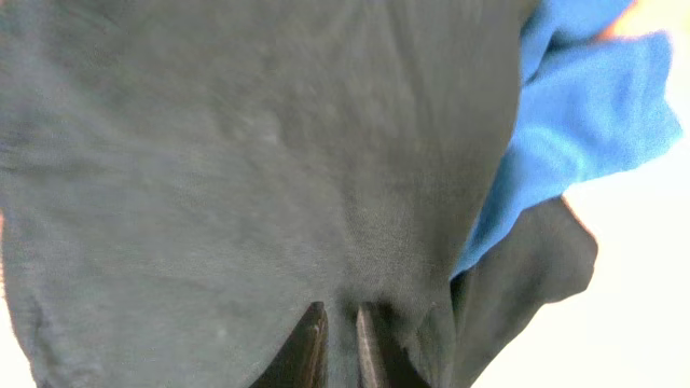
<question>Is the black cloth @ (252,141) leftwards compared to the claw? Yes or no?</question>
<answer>yes</answer>
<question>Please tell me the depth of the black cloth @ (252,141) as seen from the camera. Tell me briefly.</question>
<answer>Approximately 228 mm.</answer>
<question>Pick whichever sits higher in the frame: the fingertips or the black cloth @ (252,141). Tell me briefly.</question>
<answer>The black cloth @ (252,141) is higher in the frame.</answer>
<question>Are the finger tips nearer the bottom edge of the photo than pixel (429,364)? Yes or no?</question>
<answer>No.</answer>
